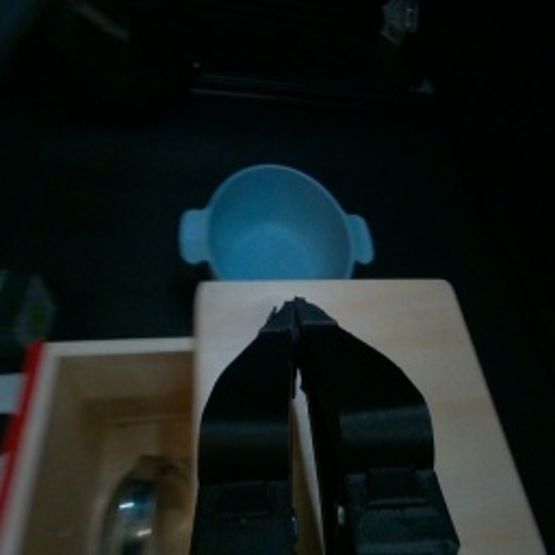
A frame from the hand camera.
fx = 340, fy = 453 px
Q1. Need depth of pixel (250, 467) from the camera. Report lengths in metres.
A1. 0.071 m

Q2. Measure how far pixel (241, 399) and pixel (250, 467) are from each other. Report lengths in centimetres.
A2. 1.2 cm

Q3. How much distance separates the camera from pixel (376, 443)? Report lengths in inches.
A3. 2.8 in

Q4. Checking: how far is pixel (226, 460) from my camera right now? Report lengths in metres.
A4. 0.071 m

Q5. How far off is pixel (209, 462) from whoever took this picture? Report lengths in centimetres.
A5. 7.1 cm

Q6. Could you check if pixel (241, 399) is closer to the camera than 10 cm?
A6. Yes

